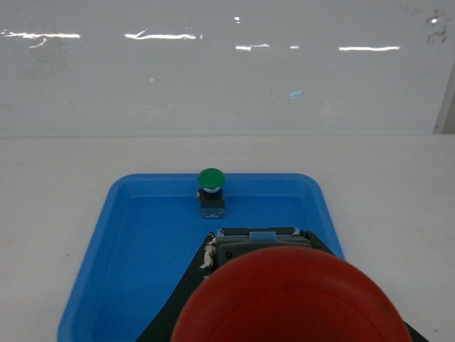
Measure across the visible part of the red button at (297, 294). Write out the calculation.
Real size ≈ 4.5 cm
Edge pixels: (192, 294), (385, 294)
Apparent size = 385 - 192 = 193 px
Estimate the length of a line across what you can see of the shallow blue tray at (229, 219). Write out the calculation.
Real size ≈ 35.7 cm
Edge pixels: (75, 280), (318, 185)
Apparent size = √((318 - 75)² + (280 - 185)²) = 261 px
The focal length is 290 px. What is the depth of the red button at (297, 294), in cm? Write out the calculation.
Depth = focal length × real size / apparent size = 290 × 4.5 / 193 = 6.8 cm
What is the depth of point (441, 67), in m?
0.588
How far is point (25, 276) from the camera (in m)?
0.369
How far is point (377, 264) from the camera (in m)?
0.396
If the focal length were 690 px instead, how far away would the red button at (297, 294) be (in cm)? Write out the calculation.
Depth = focal length × real size / apparent size = 690 × 4.5 / 193 = 16.1 cm
